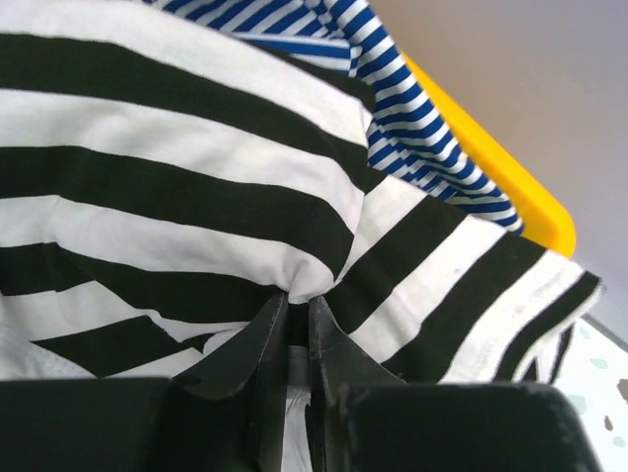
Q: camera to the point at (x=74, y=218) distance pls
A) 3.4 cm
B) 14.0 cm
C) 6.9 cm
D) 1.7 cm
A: B
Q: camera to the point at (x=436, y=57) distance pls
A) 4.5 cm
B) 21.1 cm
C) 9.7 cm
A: B
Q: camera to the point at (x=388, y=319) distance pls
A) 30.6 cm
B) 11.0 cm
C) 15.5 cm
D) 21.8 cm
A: C
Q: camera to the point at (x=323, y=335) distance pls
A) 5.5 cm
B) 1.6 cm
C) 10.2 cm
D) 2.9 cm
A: C
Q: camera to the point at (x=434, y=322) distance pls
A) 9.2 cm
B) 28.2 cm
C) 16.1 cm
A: C
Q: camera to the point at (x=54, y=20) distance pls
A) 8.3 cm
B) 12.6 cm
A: B
